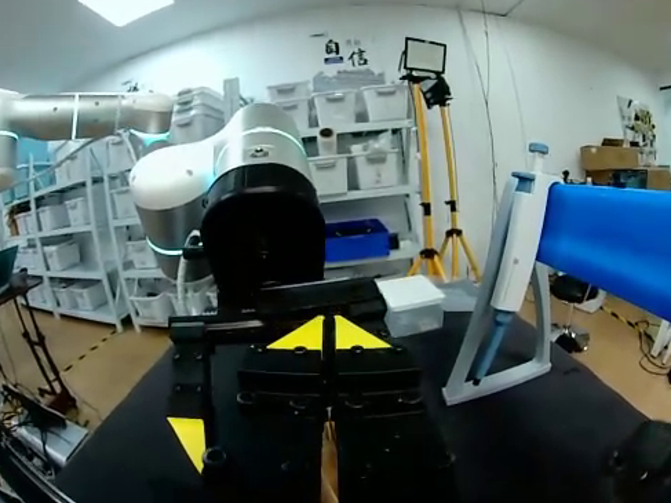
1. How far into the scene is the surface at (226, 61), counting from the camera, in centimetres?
200.2 centimetres
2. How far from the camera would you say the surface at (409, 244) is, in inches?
76.6 inches
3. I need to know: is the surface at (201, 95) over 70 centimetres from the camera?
yes
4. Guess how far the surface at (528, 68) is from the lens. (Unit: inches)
78.5 inches
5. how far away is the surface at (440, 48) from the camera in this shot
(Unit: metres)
1.340 metres
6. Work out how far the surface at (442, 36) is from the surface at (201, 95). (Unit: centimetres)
210.8 centimetres
